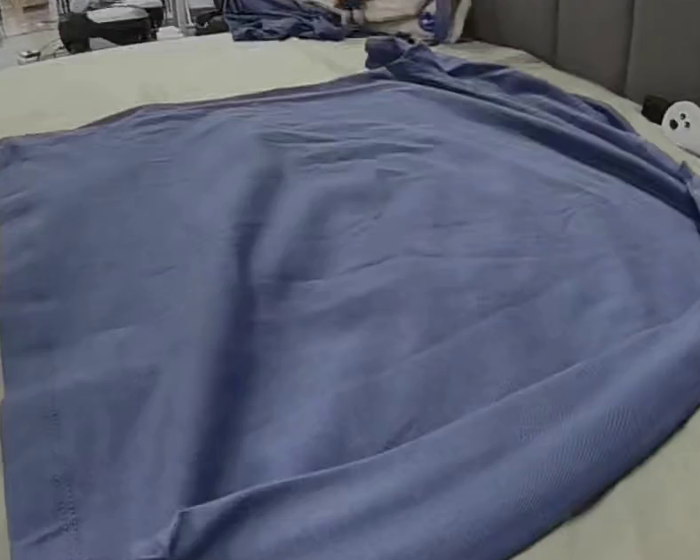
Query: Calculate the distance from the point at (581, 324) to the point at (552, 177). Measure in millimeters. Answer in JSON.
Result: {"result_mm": 180}
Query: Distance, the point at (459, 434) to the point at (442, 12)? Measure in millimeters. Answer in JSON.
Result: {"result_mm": 995}
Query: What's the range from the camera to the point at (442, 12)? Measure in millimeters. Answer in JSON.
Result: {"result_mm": 951}
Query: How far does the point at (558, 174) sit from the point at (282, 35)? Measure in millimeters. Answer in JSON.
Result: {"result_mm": 695}
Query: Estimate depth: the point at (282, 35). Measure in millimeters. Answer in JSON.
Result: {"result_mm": 904}
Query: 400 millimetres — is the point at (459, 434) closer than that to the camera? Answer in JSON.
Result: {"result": true}
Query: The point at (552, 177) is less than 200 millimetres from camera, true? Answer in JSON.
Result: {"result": false}
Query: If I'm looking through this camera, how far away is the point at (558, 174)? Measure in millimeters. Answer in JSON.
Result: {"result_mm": 385}
